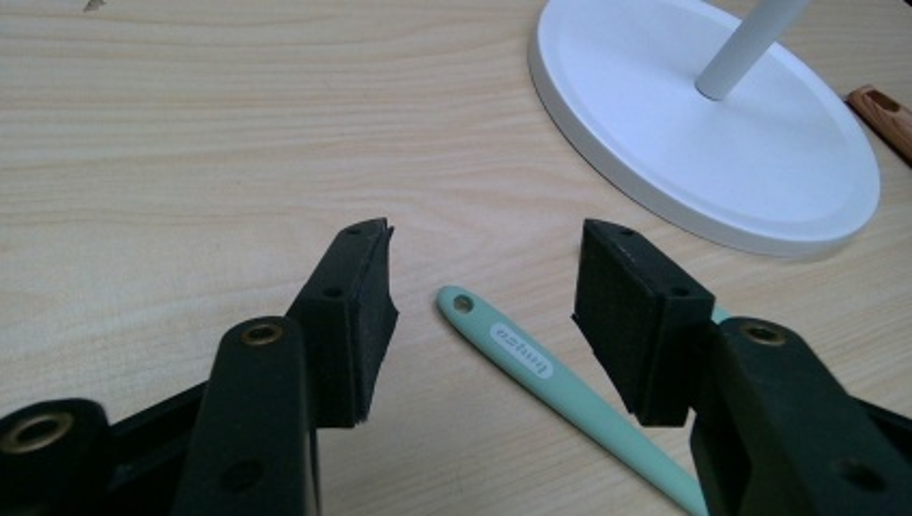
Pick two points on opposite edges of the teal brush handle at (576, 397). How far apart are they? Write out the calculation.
Physical span ≈ 1.2 cm
Opposite edges: (563, 414), (586, 386)
Apparent span = sqrt((586 - 563)^2 + (414 - 386)^2) = 36 px
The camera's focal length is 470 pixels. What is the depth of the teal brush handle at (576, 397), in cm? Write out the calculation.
Distance from the camera = focal length * physical span / apparent span = 470 * 1.2 / 36 = 15.7 cm
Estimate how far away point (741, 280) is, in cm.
20.3
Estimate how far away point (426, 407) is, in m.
0.14
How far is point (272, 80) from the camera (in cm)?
19.8
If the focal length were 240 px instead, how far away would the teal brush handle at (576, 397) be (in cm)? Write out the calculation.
Distance from the camera = focal length * physical span / apparent span = 240 * 1.2 / 36 = 8.0 cm
